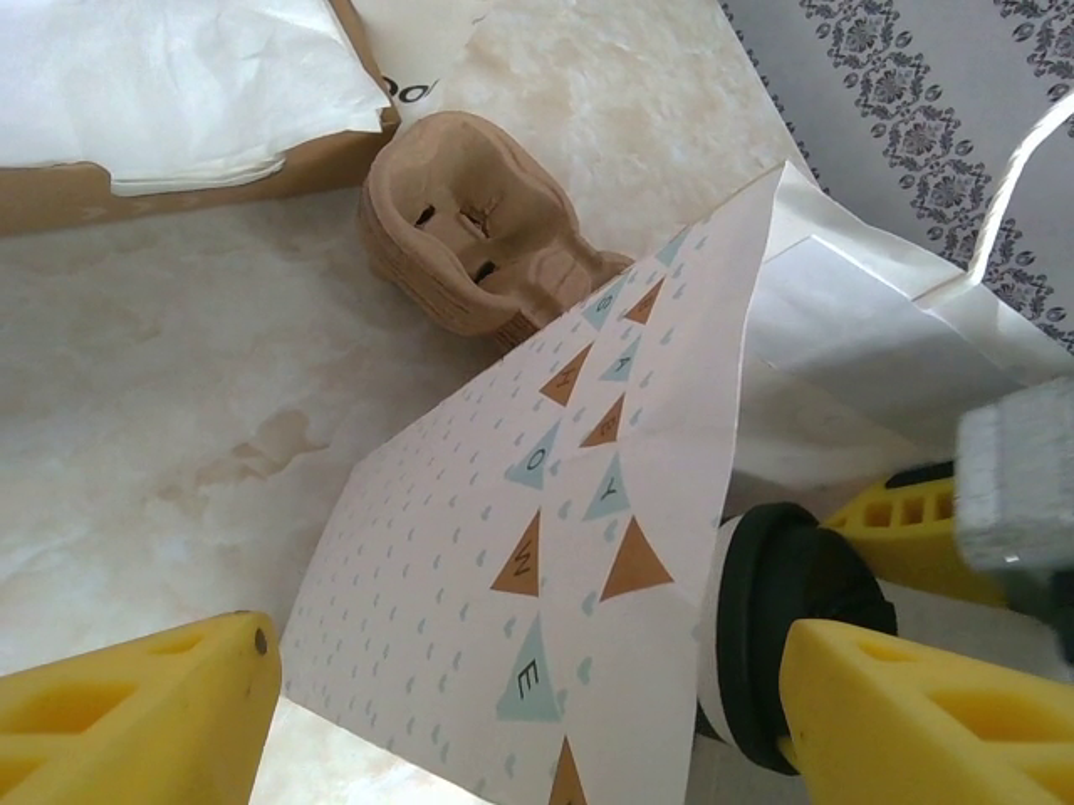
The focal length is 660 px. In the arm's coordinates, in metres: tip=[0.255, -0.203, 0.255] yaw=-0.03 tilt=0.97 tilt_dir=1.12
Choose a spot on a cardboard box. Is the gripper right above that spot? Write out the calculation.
Cardboard box: pixel (57, 197)
Where the gripper would land: (245, 666)
Error right in the image ≈ -0.112 m
Error up in the image ≈ 0.183 m
Image right, in the arm's axes = (cos(yaw), sin(yaw)) = (cos(-0.03), sin(-0.03)) = (1.000, -0.030)
Image up, in the arm's axes = (-sin(yaw), cos(yaw)) = (0.030, 1.000)
Move = error right * image right + error up * image up = -0.112 * (1.000, -0.030) + 0.183 * (0.030, 1.000) = (-0.107, 0.186) m
Target = tip + move = (0.255, -0.203) + (-0.107, 0.186) = (0.148, -0.017) m
Length of the move = sqrt((-0.107)^2 + 0.186^2) = 0.215 m
Lined up (within 0.02 m)? 0.215 >= 0.02, so no
